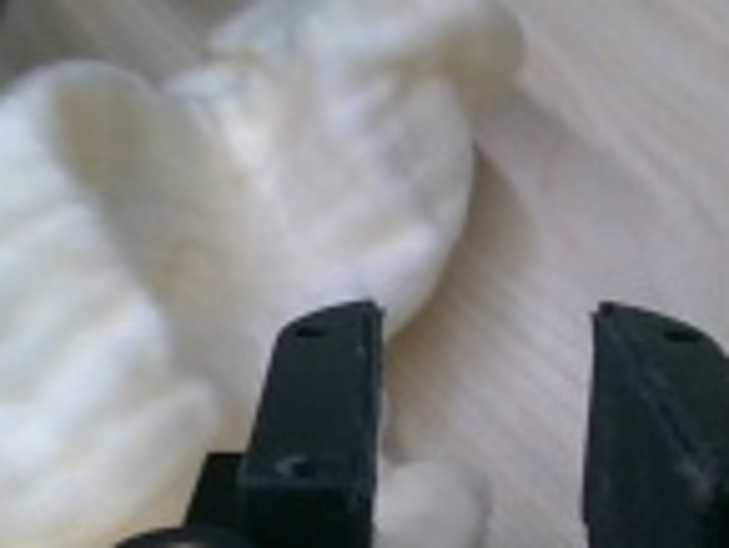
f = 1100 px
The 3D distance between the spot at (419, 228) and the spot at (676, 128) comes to 59 millimetres.
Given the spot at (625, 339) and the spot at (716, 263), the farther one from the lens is the spot at (716, 263).
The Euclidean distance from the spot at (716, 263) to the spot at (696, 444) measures 109 millimetres.
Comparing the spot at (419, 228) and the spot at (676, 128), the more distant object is the spot at (676, 128).
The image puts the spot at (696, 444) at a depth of 76 millimetres.
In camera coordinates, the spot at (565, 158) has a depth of 196 millimetres.
